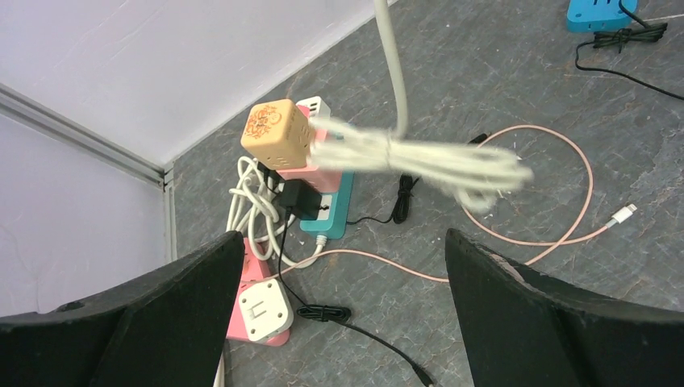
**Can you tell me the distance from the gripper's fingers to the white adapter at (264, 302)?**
294 millimetres

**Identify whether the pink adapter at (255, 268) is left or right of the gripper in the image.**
left

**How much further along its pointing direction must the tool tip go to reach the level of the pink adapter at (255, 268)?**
136 millimetres

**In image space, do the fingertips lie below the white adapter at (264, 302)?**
no

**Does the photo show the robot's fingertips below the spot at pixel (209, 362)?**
no

